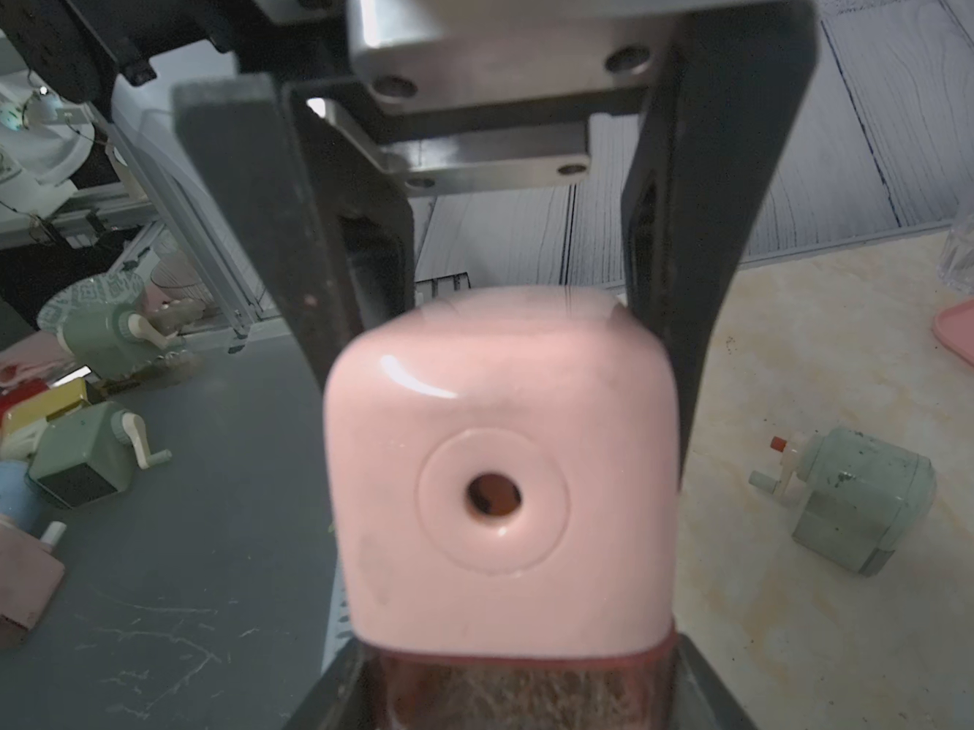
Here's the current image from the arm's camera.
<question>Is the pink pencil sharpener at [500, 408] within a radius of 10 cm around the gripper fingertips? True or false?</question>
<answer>true</answer>
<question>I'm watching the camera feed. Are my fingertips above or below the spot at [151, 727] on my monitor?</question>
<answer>above</answer>
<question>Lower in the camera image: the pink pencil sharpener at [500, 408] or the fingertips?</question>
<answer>the fingertips</answer>
